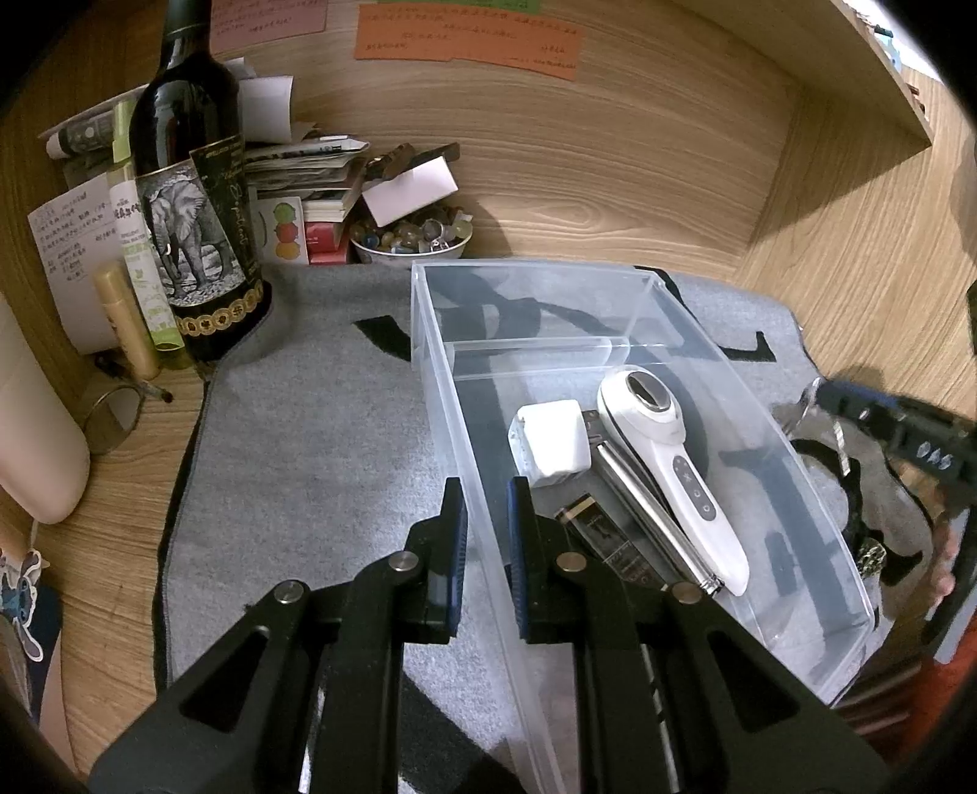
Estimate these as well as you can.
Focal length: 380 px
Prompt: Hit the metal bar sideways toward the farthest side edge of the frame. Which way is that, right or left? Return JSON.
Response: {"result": "left"}

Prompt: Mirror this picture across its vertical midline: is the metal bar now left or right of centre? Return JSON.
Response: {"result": "left"}

